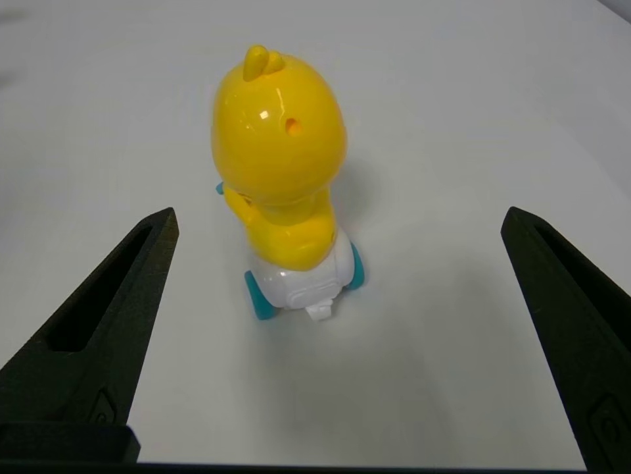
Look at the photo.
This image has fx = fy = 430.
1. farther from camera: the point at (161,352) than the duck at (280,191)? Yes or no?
Yes
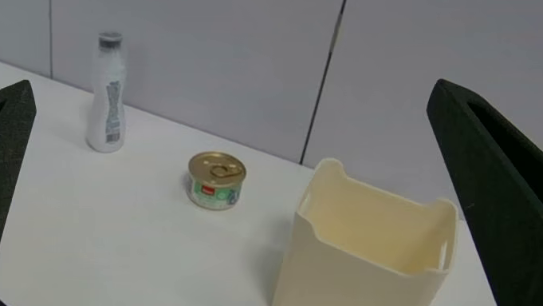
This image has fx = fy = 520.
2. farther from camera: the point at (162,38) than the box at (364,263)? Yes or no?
Yes
